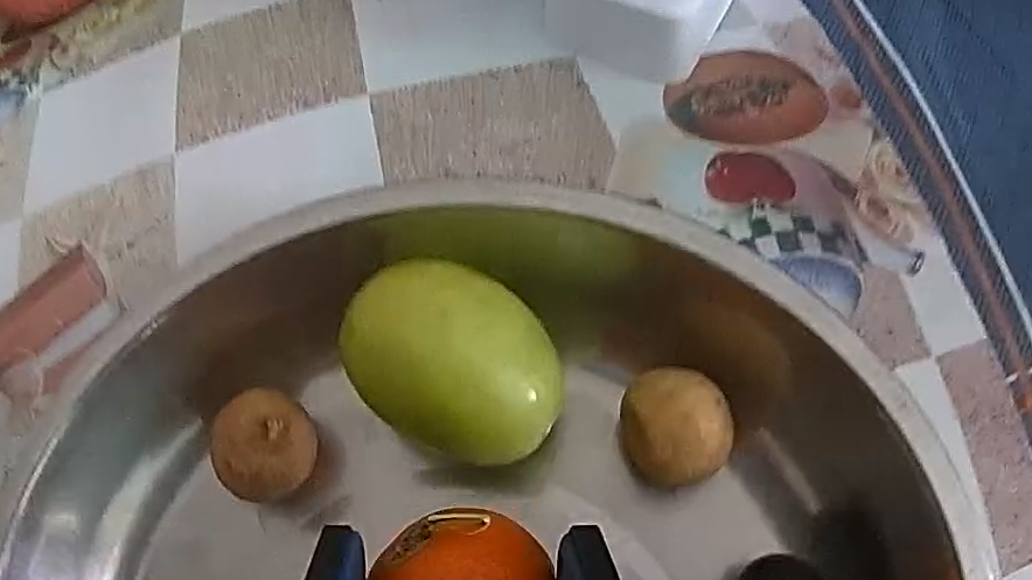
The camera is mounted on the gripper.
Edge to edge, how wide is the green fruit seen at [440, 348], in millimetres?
49 millimetres

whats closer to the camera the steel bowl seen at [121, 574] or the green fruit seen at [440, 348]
The green fruit

